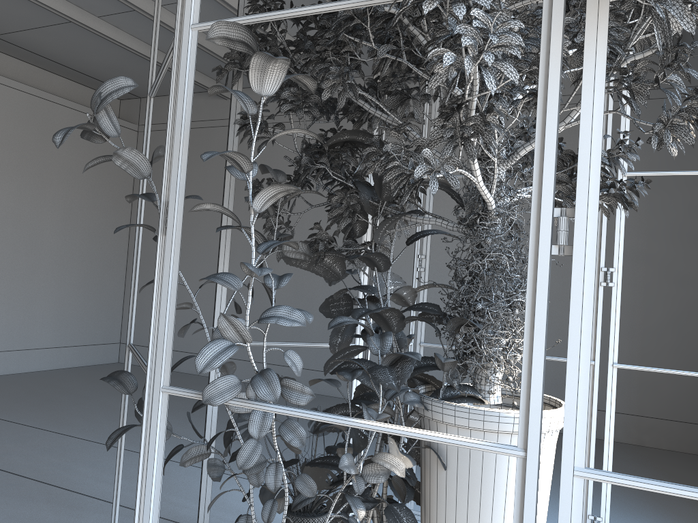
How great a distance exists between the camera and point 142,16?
674 cm

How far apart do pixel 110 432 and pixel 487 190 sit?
15.3ft

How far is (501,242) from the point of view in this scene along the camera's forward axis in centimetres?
223

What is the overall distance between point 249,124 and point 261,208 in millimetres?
1144

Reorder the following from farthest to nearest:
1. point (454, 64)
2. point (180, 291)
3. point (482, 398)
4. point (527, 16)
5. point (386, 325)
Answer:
point (180, 291), point (386, 325), point (482, 398), point (527, 16), point (454, 64)

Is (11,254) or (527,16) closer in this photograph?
(527,16)

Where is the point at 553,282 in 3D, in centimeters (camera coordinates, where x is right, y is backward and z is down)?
(235, -694, 25)

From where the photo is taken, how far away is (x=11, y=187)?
7948mm

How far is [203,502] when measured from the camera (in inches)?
116

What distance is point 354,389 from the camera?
3.28 m

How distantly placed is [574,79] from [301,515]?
93.3 inches

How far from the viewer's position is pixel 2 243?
25.8 feet

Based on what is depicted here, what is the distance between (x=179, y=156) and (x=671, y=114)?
4.89 ft

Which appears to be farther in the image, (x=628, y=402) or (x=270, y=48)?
(x=628, y=402)

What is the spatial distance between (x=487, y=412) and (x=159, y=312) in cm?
114

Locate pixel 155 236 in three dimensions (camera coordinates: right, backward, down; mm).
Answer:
(-699, -2186, -90)

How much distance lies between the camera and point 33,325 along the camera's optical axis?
8331 millimetres

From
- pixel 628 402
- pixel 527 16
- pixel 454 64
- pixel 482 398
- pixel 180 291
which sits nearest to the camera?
pixel 454 64

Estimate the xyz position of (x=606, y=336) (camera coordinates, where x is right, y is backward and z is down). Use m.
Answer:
(2.84, -6.67, 0.82)

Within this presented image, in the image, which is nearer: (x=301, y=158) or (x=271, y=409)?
(x=271, y=409)

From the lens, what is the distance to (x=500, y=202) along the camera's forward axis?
2335mm

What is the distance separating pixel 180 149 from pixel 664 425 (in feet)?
20.6

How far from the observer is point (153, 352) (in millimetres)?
1879
